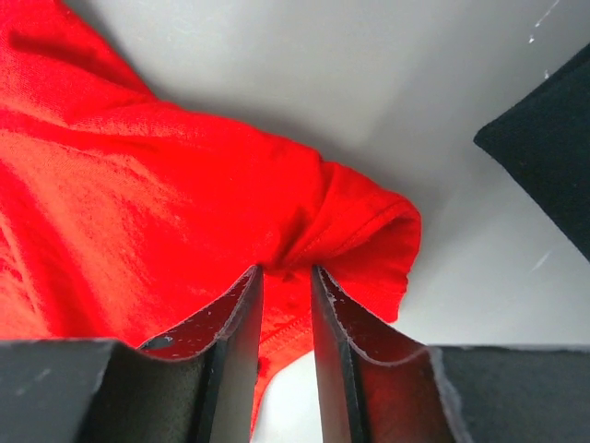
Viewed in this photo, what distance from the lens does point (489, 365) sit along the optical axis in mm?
33

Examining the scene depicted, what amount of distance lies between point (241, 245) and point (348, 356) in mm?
95

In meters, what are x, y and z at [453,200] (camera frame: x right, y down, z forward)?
(0.060, -0.009, 0.136)

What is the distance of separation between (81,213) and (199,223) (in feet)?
0.201

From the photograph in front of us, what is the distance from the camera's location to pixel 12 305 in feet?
0.730

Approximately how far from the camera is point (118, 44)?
5.47 inches

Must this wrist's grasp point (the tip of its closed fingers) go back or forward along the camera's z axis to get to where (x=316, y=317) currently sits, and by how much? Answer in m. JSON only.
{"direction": "back", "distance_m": 0.032}

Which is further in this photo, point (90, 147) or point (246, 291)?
point (90, 147)

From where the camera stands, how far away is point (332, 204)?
12.8cm

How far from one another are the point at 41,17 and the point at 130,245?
9.4cm

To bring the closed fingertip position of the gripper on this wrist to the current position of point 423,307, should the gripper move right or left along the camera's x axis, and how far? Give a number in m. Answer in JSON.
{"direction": "right", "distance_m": 0.061}

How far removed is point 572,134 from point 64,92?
0.161 m

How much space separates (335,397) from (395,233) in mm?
78

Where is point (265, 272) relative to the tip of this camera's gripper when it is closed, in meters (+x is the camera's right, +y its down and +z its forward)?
(-0.009, 0.000, 0.002)

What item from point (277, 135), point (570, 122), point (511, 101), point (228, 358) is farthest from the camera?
point (277, 135)

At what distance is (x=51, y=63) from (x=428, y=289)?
0.171 metres

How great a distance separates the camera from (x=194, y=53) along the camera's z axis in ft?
0.439

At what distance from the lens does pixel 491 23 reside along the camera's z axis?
109 millimetres

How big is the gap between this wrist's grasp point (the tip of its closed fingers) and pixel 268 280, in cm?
1.0

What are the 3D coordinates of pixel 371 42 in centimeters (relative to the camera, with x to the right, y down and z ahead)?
(2.5, -6.0, 11.9)

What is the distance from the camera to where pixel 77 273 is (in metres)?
0.186

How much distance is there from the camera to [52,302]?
0.184 m

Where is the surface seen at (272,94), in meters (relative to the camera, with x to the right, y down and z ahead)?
(-0.008, -0.048, 0.134)

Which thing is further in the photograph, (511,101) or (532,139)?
(511,101)

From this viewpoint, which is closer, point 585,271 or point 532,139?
point 532,139

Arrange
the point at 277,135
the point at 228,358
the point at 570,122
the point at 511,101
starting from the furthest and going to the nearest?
the point at 277,135 → the point at 511,101 → the point at 570,122 → the point at 228,358

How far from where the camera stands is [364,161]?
0.449ft
